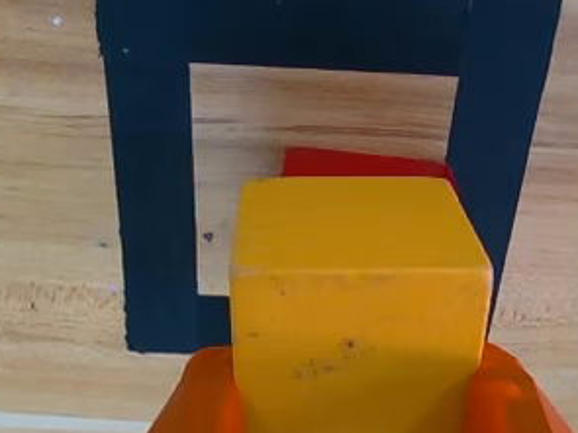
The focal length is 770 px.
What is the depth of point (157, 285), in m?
0.209
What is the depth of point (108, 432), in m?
0.238
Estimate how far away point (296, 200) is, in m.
0.139
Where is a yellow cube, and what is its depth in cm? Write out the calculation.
Location: (359, 273)
Opposite edges: (232, 325), (484, 325)
Span in pixels = 484 - 232 = 252 px
Actual span ≈ 4.0 cm
Distance from the camera = focal length × actual span / span in pixels = 770 × 4.0 / 252 = 12.2 cm
